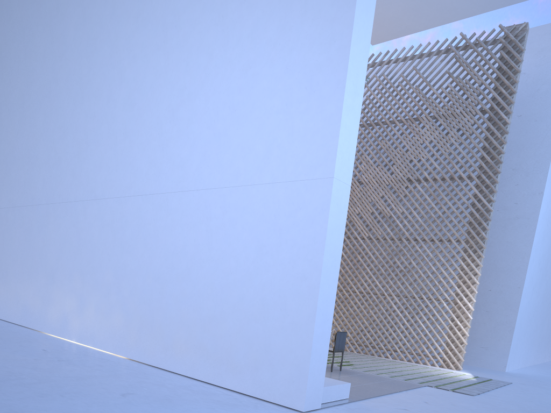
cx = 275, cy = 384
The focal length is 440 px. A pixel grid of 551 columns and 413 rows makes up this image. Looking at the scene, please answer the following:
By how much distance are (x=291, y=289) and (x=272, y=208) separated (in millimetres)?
535

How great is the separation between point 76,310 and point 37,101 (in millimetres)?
2295

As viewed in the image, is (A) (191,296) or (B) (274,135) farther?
(A) (191,296)

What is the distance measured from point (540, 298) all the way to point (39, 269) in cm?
745

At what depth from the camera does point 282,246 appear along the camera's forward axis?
9.10 ft

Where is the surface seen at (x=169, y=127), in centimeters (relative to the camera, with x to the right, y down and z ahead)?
(-81, -196, 337)

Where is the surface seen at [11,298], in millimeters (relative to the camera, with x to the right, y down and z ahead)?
(-3285, -1067, 5511)

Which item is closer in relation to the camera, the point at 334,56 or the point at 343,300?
the point at 334,56

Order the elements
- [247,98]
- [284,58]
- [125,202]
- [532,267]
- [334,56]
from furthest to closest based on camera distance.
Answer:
[532,267], [125,202], [247,98], [284,58], [334,56]

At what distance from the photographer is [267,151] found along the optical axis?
279 centimetres

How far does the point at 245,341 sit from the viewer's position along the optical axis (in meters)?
3.04

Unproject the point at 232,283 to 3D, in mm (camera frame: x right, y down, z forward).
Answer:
(-301, -704, 3074)

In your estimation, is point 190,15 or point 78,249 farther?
point 78,249

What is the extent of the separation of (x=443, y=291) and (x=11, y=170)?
557cm

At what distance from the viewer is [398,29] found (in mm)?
5266

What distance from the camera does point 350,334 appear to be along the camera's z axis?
22.1ft

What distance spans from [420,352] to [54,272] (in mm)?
4689

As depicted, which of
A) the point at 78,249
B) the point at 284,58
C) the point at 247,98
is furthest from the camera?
the point at 78,249

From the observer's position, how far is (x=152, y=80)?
3.45m

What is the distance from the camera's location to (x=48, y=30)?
4.42 meters

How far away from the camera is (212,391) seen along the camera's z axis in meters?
3.10

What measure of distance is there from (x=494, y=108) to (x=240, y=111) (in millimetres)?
4151

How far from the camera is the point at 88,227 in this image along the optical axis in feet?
13.8
